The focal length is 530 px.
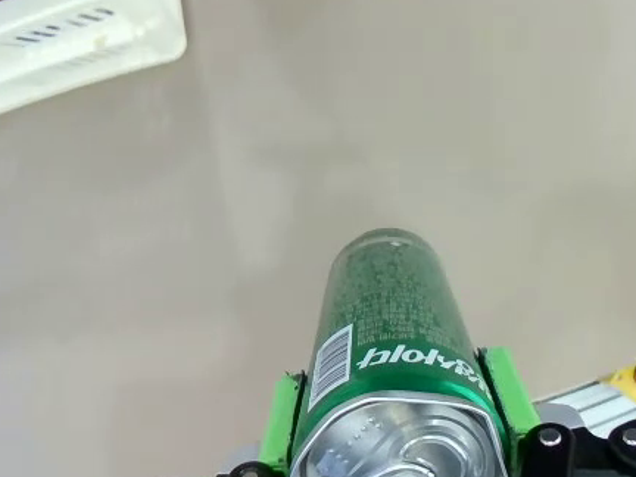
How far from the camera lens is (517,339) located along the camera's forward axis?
0.44 m

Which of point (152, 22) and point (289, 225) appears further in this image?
point (289, 225)

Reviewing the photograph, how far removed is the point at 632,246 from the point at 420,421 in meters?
0.43

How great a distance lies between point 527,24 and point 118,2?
0.33 meters

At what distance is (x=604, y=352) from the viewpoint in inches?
17.48

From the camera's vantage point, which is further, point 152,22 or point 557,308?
point 557,308

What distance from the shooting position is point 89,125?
40.4 centimetres

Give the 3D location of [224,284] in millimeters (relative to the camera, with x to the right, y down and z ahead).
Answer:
(-75, 37, 421)

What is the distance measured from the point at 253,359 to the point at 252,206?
125mm

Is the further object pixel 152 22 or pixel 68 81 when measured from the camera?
pixel 68 81

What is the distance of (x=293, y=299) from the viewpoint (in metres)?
0.42

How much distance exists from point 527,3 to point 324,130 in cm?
21.3

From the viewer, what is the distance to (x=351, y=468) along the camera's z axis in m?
0.10

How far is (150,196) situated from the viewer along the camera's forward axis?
16.20 inches

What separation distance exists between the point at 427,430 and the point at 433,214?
33.6 centimetres

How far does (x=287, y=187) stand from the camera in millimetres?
416

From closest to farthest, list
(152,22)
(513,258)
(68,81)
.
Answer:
(152,22) → (68,81) → (513,258)

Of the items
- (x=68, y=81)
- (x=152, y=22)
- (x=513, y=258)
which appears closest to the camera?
(x=152, y=22)

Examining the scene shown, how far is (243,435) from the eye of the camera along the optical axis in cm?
43.4

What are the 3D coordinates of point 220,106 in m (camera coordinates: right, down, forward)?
(-0.079, -0.103, 0.407)

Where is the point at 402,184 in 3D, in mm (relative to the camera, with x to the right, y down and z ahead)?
(67, -43, 420)

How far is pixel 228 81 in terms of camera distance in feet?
1.33

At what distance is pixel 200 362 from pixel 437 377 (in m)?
0.35
